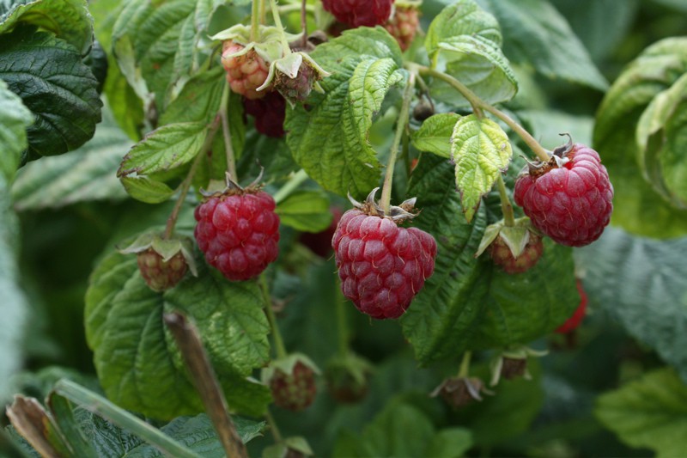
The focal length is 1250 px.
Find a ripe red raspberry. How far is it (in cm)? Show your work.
Location: (381, 260)
Edges: (354, 209), (405, 308)
Apparent size = √((405 - 354)² + (308 - 209)²) = 111 px
Actual size ≈ 2.2 cm
Depth = focal length × actual size / apparent size = 1250 × 2.2 / 111 = 24.8 cm
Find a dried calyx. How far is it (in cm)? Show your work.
Location: (380, 211)
Edges: (350, 202), (418, 213)
Apparent size = √((418 - 350)² + (213 - 202)²) = 69 px
Actual size ≈ 1.4 cm
Depth = focal length × actual size / apparent size = 1250 × 1.4 / 69 = 25.4 cm
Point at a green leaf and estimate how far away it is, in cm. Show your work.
Location: (452, 268)
Edges: (444, 160), (446, 357)
Apparent size = √((446 - 444)² + (357 - 160)²) = 197 px
Actual size ≈ 4.3 cm
Depth = focal length × actual size / apparent size = 1250 × 4.3 / 197 = 27.3 cm
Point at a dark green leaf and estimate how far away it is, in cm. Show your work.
Location: (153, 347)
Edges: (86, 318), (266, 359)
Apparent size = √((266 - 86)² + (359 - 318)²) = 185 px
Actual size ≈ 4.2 cm
Depth = focal length × actual size / apparent size = 1250 × 4.2 / 185 = 28.4 cm
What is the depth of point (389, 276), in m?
0.245
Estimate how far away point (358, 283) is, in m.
0.246
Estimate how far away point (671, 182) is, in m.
0.323
